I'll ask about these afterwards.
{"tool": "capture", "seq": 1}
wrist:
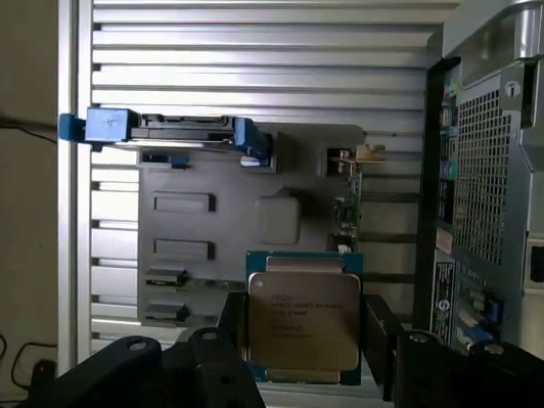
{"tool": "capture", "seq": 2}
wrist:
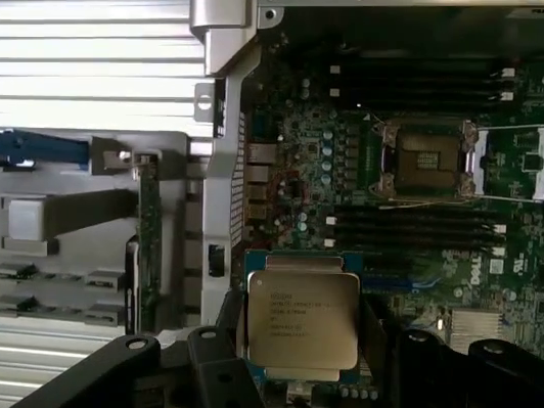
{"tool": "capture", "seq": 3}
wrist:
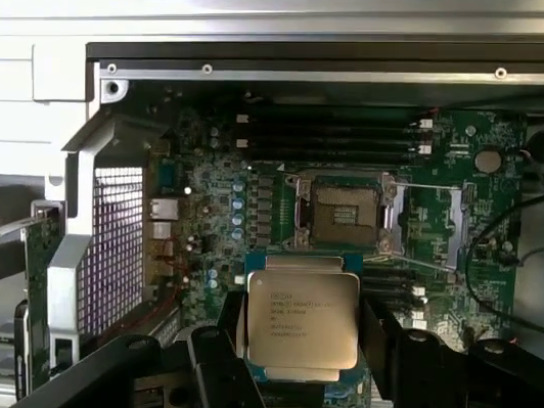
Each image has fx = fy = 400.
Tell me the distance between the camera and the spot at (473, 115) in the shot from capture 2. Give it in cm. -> ~35.9 cm.
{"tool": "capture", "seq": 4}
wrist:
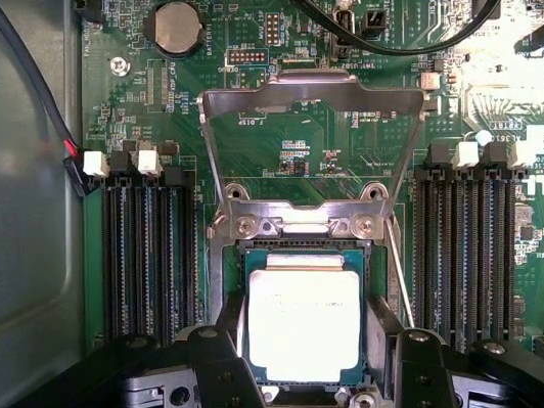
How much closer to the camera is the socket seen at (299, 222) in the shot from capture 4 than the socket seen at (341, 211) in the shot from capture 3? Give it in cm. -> 18.4 cm.
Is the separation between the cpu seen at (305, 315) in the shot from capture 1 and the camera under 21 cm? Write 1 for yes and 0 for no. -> 1
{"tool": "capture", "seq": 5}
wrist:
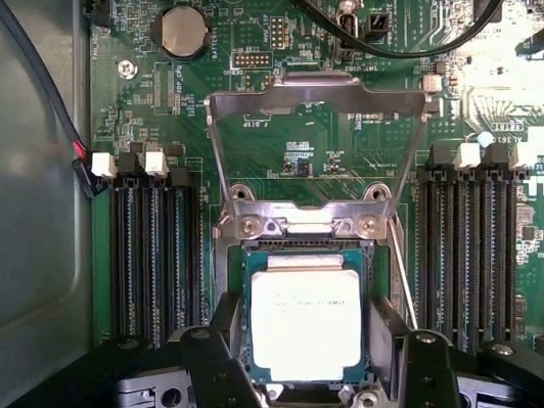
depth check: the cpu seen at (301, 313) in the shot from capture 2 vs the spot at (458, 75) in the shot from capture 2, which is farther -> The spot at (458, 75) in the shot from capture 2.
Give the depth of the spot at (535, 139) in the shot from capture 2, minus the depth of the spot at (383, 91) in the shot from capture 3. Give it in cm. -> 8.0 cm.
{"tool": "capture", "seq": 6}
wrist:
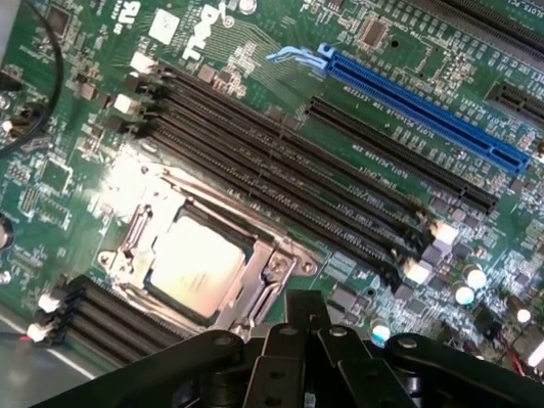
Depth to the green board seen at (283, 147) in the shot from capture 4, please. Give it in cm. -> ~16.1 cm.
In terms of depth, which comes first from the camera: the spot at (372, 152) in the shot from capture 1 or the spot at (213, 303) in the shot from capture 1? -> The spot at (372, 152) in the shot from capture 1.
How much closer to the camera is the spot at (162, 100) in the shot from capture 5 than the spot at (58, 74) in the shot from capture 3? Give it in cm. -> 4.0 cm.
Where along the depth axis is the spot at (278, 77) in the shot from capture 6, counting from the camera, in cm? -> ~18.1 cm.
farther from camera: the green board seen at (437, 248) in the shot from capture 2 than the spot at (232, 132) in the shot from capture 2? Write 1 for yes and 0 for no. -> 1
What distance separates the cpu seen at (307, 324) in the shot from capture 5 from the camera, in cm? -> ~15.3 cm.
